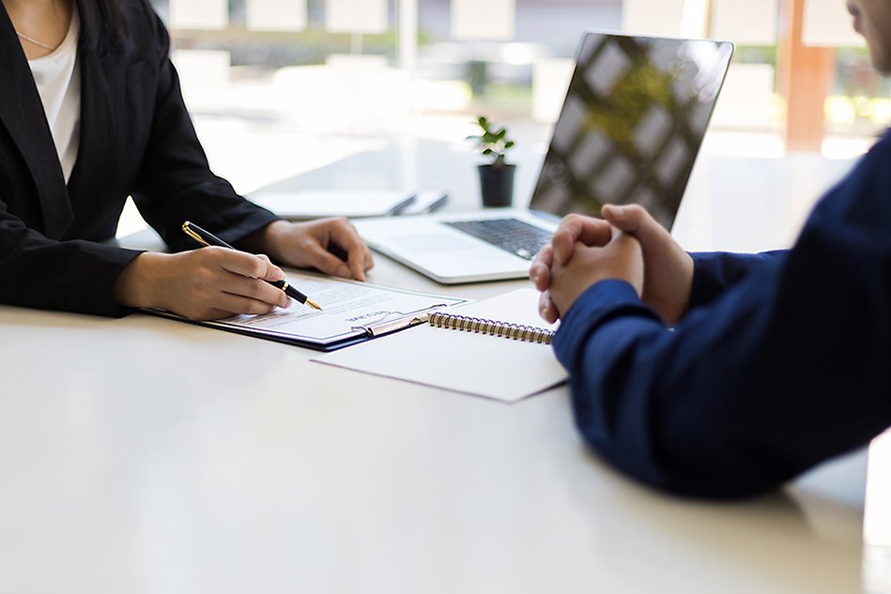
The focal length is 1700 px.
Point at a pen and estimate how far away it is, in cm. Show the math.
Location: (221, 243)
Edge pixels: (182, 223), (321, 310)
Apparent size = √((321 − 182)² + (310 − 223)²) = 164 px
Actual size ≈ 15.5 cm
Distance = focal length × actual size ÷ apparent size = 1700 × 15.5 ÷ 164 = 160.7 cm
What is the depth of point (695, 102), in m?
1.836
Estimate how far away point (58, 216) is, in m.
1.726
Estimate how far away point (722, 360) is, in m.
1.123
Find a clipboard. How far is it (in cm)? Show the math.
Location: (337, 313)
Edge pixels: (145, 311), (467, 302)
Apparent size = √((467 − 145)² + (311 − 302)²) = 322 px
Actual size ≈ 28.7 cm
Distance = focal length × actual size ÷ apparent size = 1700 × 28.7 ÷ 322 = 151.5 cm
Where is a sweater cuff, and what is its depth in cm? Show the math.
Location: (596, 315)
Edge pixels: (554, 345), (633, 288)
Apparent size = √((633 − 554)² + (345 − 288)²) = 97 px
Actual size ≈ 7.3 cm
Distance = focal length × actual size ÷ apparent size = 1700 × 7.3 ÷ 97 = 127.9 cm
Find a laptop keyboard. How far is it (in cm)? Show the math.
Location: (506, 235)
Edge pixels: (444, 222), (546, 242)
Apparent size = √((546 − 444)² + (242 − 222)²) = 104 px
Actual size ≈ 11.6 cm
Distance = focal length × actual size ÷ apparent size = 1700 × 11.6 ÷ 104 = 189.6 cm
